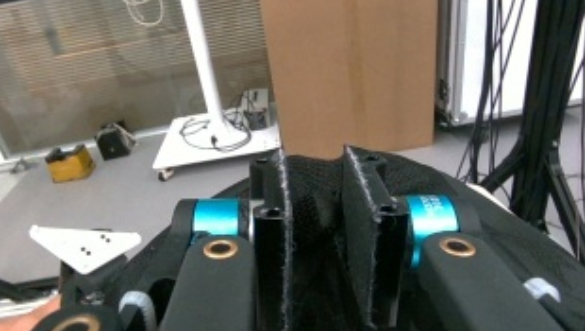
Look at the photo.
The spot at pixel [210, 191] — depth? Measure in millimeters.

approx. 1920 millimeters

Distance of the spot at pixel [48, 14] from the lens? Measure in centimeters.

approx. 228.4 centimeters

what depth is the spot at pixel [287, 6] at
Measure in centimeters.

approx. 170.7 centimeters

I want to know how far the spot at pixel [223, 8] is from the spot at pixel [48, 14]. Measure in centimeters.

approx. 102.4 centimeters

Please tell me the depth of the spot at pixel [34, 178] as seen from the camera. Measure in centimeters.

approx. 233.7 centimeters

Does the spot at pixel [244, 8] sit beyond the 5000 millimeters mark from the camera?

no

